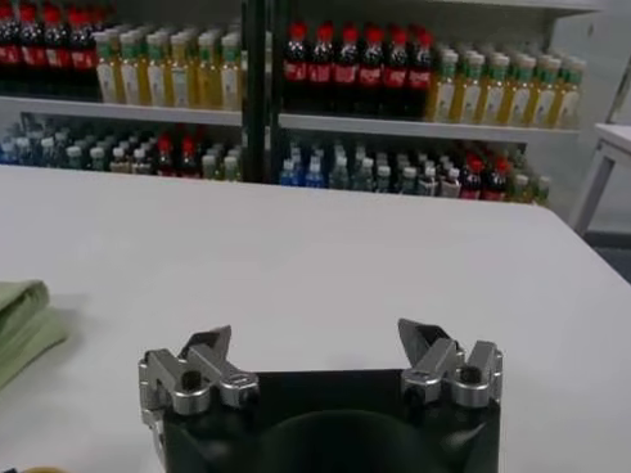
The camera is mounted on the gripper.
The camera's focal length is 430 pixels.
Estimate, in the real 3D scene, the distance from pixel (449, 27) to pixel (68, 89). 122.6 cm.
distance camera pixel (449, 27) 143.9 cm.
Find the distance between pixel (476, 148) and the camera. 143.5 cm.
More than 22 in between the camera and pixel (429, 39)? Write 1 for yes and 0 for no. 1
